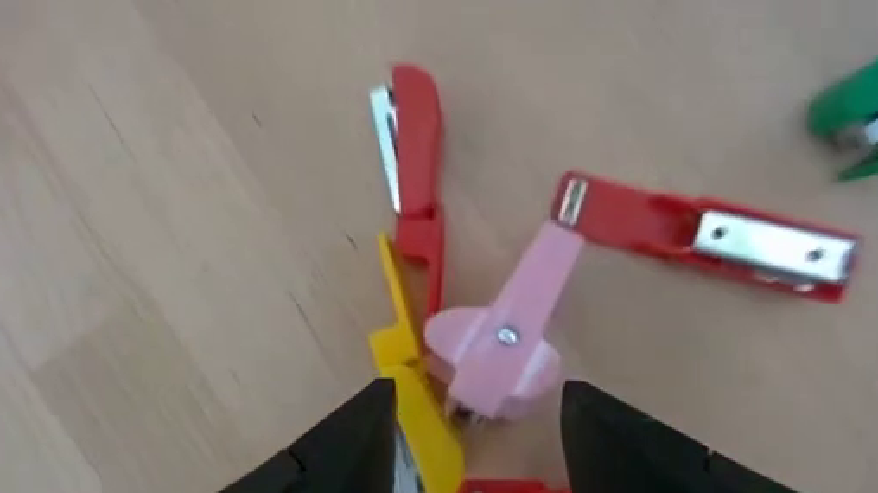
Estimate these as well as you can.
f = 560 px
What's the along-axis gap between the gripper tips and the pink stapler remover near (502, 343) in cm?

1.3 centimeters

What's the left-right and up-down distance between where the gripper is pointing and the pink stapler remover near (502, 343) in cm?

right: 0.4 centimeters, up: 0.7 centimeters

